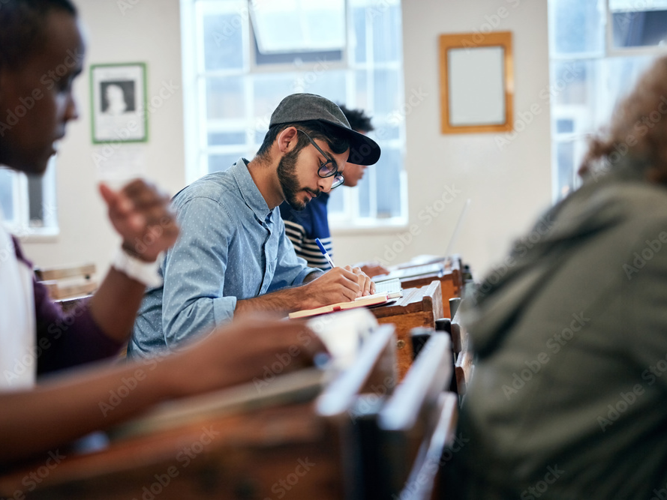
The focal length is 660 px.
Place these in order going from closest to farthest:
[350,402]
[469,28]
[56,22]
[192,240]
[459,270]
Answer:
[350,402] < [56,22] < [192,240] < [459,270] < [469,28]

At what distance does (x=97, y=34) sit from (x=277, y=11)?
1.46 meters

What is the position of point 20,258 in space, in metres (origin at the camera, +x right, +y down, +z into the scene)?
(-0.43, 0.01, 0.91)

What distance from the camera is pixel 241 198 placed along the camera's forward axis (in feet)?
6.07

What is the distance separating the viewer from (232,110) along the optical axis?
5.48 metres

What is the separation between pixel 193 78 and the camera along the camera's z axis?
5.47 metres

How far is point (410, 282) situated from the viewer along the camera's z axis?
2104mm

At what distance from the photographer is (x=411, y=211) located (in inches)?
203

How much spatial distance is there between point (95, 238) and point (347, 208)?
208cm

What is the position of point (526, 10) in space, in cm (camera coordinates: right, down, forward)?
(146, -181, 501)

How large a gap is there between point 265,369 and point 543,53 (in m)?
4.97

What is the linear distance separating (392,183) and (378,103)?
0.65 metres

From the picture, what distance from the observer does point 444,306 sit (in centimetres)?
243

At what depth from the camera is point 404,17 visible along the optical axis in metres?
5.08

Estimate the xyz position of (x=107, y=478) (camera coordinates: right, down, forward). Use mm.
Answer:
(-182, 184, 533)

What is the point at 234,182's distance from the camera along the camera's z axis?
1880mm

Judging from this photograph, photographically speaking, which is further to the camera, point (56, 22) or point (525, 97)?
point (525, 97)

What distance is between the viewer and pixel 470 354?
1.52 meters

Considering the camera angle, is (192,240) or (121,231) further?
(192,240)

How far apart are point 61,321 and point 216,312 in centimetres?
56

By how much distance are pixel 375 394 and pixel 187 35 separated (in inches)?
203

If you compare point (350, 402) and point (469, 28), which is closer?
point (350, 402)

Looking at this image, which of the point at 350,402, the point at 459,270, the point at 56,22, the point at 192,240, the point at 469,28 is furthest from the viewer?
the point at 469,28
